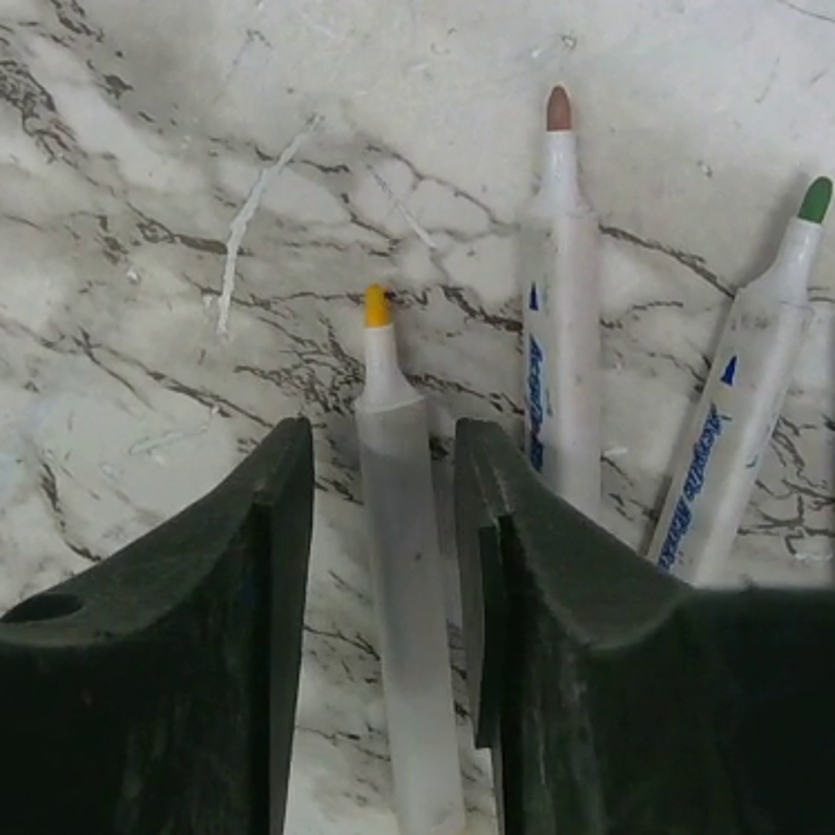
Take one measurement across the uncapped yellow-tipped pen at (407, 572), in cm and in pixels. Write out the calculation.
Real size ≈ 1.2 cm
Edge pixels: (372, 576), (441, 570)
Size in the image = √((441 − 372)² + (576 − 570)²) = 69 px
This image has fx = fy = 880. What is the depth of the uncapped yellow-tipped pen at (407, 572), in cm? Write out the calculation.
Depth = focal length × real size / size in the image = 880 × 1.2 / 69 = 15.3 cm
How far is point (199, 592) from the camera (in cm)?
7.7
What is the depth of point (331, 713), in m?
0.17
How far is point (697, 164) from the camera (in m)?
0.14
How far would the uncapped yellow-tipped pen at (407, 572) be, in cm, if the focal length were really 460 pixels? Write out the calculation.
Depth = focal length × real size / size in the image = 460 × 1.2 / 69 = 8.0 cm
